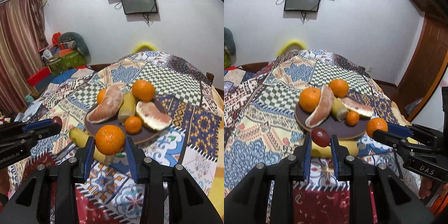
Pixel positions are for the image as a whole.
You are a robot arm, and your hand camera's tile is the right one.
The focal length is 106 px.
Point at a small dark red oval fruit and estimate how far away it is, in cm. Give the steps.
Pixel: (319, 136)
Edges: (317, 127), (324, 147)
Size in pixels = sqrt((324 - 317)**2 + (147 - 127)**2) = 21 px
True size ~ 2.5 cm
Depth = focal length * true size / size in pixels = 106 * 2.5 / 21 = 12.6 cm
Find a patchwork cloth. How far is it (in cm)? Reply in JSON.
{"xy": [252, 120], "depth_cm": 20.2}
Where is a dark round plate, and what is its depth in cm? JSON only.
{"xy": [335, 129], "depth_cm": 23.3}
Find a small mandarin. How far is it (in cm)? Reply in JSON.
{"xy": [352, 117], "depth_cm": 23.1}
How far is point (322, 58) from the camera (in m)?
0.52
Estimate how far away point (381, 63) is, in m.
1.51
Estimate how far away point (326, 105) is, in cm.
23.4
